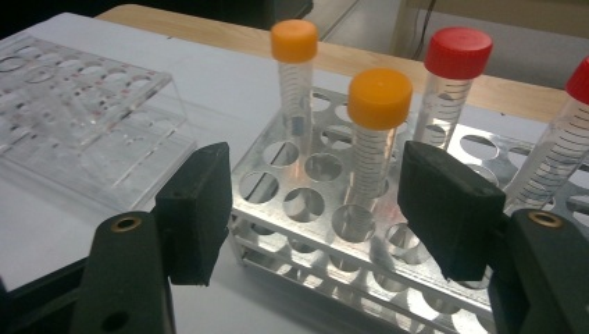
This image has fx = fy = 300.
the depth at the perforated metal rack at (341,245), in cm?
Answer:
12.4 cm.
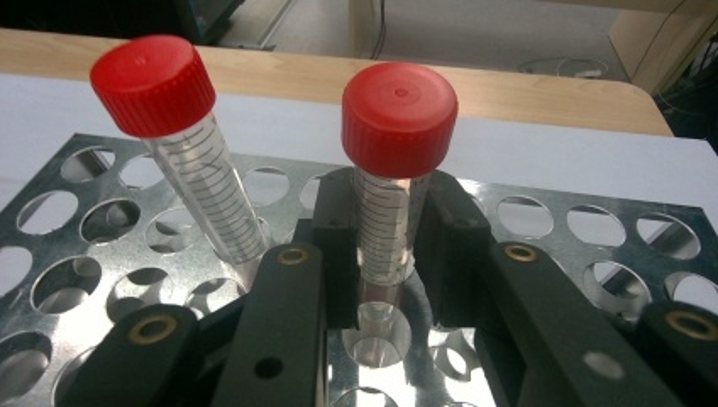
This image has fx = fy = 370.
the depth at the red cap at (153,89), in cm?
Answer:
6.8 cm.
